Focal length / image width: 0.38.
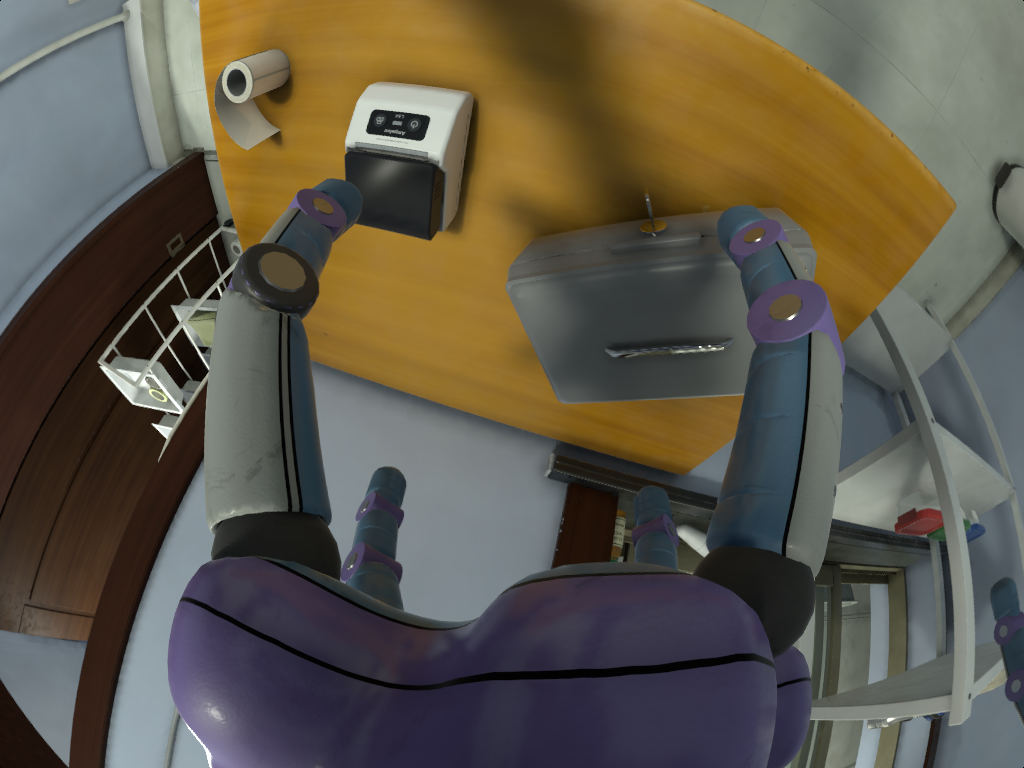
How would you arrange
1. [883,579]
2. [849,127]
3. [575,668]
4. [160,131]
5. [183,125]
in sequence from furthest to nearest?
[183,125] > [160,131] > [883,579] > [849,127] > [575,668]

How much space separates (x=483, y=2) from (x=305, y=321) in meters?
0.496

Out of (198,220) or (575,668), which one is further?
(198,220)

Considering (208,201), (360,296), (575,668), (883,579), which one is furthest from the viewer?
(208,201)

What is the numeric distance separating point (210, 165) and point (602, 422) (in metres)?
1.817

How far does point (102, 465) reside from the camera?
3.122 feet

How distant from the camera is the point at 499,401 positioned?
57.8 centimetres

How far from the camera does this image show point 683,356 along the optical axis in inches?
12.14

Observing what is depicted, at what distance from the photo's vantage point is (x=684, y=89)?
205 mm

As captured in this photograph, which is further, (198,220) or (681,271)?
(198,220)

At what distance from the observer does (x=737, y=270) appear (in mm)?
231

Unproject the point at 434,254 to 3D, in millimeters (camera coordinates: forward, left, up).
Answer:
(388, 82, 138)

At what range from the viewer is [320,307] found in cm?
49.9

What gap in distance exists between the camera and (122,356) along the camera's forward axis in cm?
99.8

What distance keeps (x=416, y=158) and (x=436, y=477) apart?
450 mm

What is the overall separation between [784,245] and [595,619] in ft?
0.356

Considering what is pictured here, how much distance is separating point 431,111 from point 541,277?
154 mm

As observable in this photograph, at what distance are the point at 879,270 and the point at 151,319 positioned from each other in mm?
2000

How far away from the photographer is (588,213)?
313mm

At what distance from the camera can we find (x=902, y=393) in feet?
3.420

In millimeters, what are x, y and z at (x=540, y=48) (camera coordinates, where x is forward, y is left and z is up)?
(207, -21, 246)

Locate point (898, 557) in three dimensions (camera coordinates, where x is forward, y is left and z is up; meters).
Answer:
(0.661, -1.183, -0.531)
